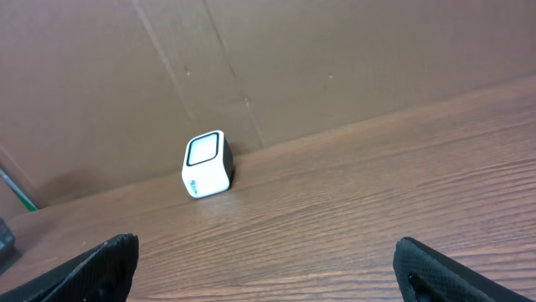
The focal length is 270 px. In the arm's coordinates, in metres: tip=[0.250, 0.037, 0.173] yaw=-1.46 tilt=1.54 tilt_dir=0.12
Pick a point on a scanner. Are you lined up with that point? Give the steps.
Scanner: at (206, 164)
Going straight down, the gripper lands: below the picture
Gap right in the picture ≈ -0.174 m
Gap up in the picture ≈ 0.389 m
Picture right, in the arm's axes = (cos(yaw), sin(yaw)) = (cos(-1.46), sin(-1.46)) = (0.111, -0.994)
Picture up, in the arm's axes = (-sin(yaw), cos(yaw)) = (0.994, 0.111)
Move = gap right × picture right + gap up × picture up = -0.174 × (0.111, -0.994) + 0.389 × (0.994, 0.111) = (0.367, 0.216) m
Target = tip + move = (0.250, 0.037) + (0.367, 0.216) = (0.617, 0.253) m
Distance to move = √(0.367² + 0.216²) = 0.426 m
Lined up (within 0.02 m)? 0.426 ≥ 0.02, so no
